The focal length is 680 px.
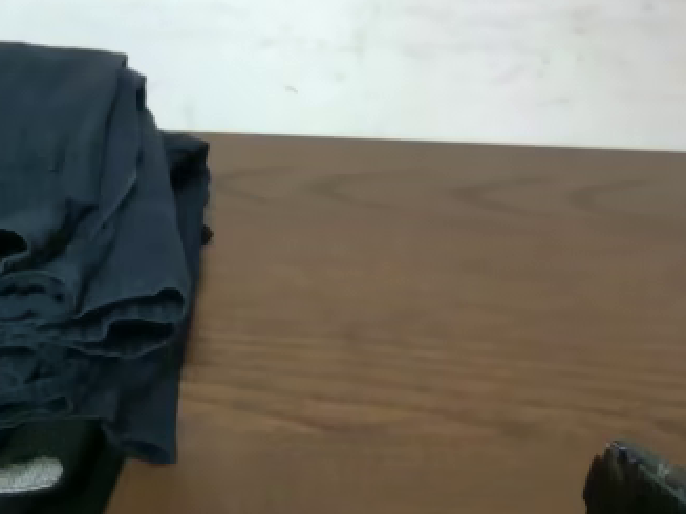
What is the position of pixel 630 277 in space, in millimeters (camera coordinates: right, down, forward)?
(184, 13, 462)

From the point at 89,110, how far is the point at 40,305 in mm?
129

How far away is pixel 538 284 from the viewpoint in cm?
44.7

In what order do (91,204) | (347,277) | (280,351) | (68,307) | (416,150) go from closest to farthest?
(68,307), (91,204), (280,351), (347,277), (416,150)

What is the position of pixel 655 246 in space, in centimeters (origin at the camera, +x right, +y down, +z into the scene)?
(21.7, -0.8, 50.0)

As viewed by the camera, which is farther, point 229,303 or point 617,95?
point 617,95

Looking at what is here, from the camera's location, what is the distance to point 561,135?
0.631 m

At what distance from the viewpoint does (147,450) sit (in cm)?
29.0

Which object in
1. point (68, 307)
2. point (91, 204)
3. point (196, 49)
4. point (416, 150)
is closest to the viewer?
point (68, 307)

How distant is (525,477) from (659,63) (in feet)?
1.414

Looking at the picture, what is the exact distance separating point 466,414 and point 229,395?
0.116 meters

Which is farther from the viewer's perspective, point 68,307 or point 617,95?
point 617,95

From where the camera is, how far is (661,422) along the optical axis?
0.352 m

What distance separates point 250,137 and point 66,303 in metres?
0.363

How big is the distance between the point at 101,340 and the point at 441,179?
35.3 centimetres

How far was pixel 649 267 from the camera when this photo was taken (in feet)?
1.557

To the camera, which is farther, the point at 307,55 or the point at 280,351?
the point at 307,55

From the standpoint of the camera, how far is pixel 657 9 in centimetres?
57.5

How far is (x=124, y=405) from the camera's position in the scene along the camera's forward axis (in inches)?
11.06

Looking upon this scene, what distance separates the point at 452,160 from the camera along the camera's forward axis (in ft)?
1.934

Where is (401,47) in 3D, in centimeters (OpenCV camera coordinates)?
(4.8, -17.5, 57.2)

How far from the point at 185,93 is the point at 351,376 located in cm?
33.1

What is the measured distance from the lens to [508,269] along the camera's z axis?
45.7 centimetres
